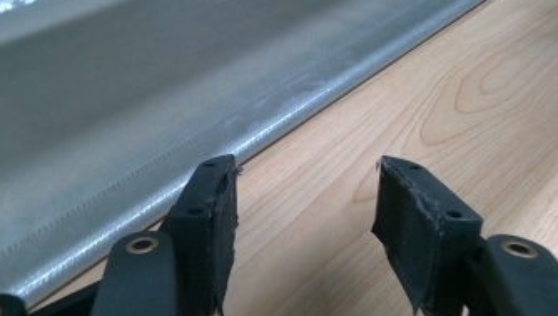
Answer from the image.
Query: From the camera, how far is the surface at (201, 57)?
(A) 5.2 in
(B) 3.0 in
(C) 14.9 in
(D) 8.8 in
Result: (D)
Query: From the camera, how far is the surface at (294, 17)?
(A) 18.4 in
(B) 5.3 in
(C) 9.9 in
(D) 34.4 in
Result: (C)
Query: From the camera, how far is the surface at (443, 214)?
(A) 4.0 in
(B) 5.8 in
(C) 2.8 in
Result: (C)
Query: From the camera, how far is the surface at (331, 146)?
(A) 6.5 in
(B) 4.5 in
Result: (A)
Query: From the camera, how far is the surface at (344, 126)?
(A) 6.9 in
(B) 1.6 in
(C) 0.8 in
(D) 3.3 in
Result: (A)
